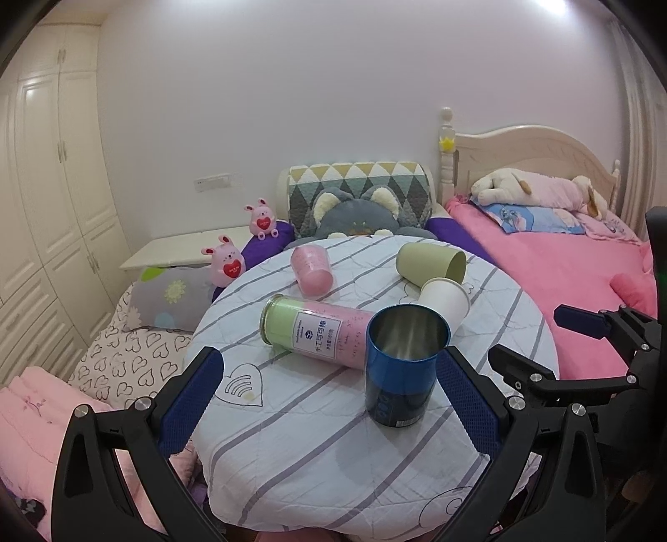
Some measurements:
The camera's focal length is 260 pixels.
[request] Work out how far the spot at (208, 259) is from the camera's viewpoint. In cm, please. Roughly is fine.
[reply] Depth: 115 centimeters.
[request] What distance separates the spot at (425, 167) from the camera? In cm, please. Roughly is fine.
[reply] About 112 centimeters from the camera.
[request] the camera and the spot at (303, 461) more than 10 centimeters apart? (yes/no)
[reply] yes
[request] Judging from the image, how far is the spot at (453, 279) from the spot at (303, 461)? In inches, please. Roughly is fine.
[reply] Around 13 inches, point to point.
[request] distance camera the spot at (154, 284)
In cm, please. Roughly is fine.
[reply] About 102 centimeters.
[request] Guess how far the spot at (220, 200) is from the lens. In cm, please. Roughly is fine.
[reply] It's 135 centimeters away.
